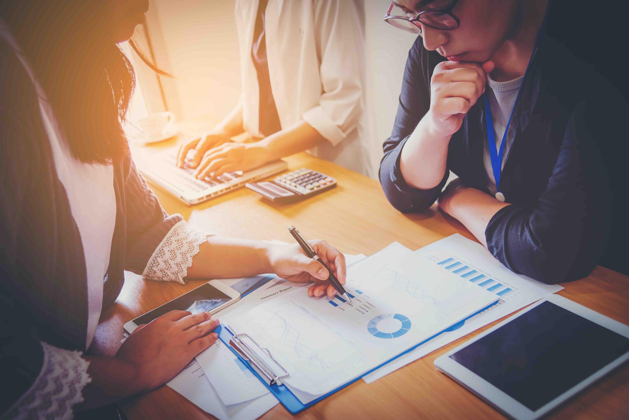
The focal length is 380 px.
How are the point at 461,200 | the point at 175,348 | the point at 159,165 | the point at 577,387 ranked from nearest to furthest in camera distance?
1. the point at 577,387
2. the point at 175,348
3. the point at 461,200
4. the point at 159,165

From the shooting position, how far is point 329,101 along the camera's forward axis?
4.64 feet

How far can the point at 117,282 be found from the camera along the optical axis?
69cm

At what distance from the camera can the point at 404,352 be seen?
1.80ft

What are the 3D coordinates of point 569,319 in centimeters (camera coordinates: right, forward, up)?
(39, 57, -17)

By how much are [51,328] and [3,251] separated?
0.38 feet

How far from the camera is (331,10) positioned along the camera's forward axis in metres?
1.33

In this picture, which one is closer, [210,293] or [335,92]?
[210,293]

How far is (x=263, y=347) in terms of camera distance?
572 millimetres

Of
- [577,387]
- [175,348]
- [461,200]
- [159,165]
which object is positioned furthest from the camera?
[159,165]

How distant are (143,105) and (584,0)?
193 centimetres

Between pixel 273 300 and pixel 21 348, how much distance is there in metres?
0.37

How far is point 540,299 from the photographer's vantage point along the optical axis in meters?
0.63

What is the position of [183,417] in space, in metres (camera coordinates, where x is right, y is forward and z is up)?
(-0.17, 0.49, -0.27)

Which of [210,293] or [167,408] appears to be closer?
[167,408]

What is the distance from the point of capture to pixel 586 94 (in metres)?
0.64

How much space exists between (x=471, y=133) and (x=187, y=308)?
0.70 metres

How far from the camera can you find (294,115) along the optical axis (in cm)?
155

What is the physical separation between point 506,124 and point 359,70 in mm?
731

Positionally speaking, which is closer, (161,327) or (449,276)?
(161,327)

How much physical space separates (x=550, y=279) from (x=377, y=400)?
386mm

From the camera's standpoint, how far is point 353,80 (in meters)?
1.37

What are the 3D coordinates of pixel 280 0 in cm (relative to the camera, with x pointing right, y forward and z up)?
(-13, 142, 79)
